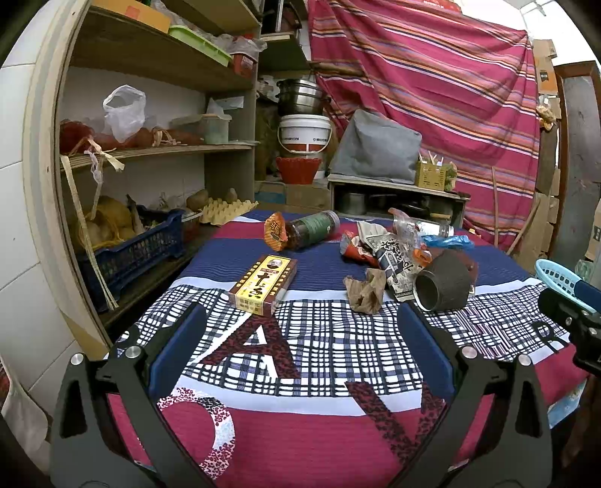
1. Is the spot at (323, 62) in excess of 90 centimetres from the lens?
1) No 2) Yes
2
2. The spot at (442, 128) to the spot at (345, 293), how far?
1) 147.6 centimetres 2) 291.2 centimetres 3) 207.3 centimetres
1
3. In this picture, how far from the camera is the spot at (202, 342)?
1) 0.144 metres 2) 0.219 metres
2
